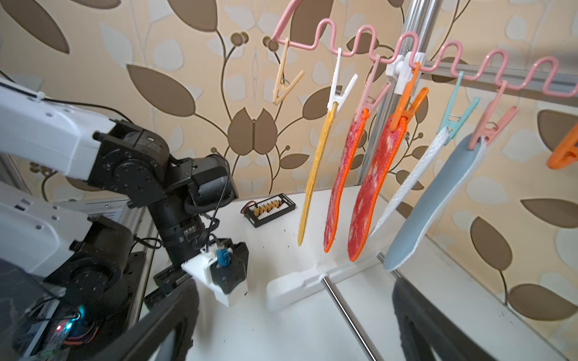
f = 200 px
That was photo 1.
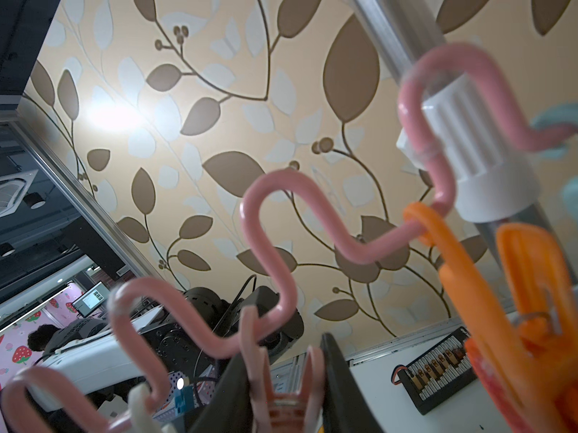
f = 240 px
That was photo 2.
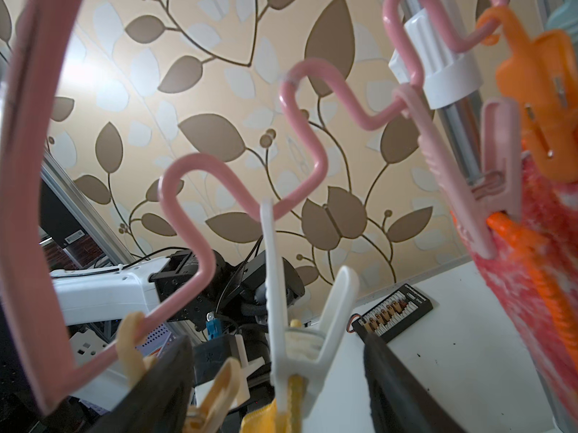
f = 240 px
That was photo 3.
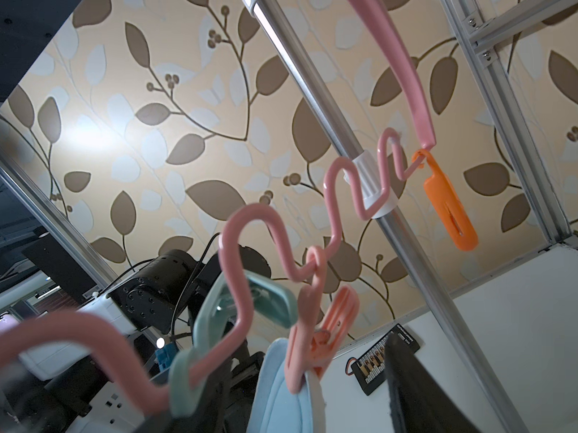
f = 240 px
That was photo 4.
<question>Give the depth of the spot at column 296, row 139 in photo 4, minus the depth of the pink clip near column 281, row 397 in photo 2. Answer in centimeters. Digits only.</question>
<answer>47</answer>
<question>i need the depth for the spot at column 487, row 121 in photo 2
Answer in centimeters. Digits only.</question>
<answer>9</answer>
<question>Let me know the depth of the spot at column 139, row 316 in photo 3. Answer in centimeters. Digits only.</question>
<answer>9</answer>
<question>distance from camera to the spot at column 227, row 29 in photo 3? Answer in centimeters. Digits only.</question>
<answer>46</answer>
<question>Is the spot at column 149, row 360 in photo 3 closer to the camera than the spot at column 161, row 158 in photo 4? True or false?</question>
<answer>true</answer>
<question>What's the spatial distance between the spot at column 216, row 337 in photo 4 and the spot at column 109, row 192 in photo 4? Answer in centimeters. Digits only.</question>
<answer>75</answer>
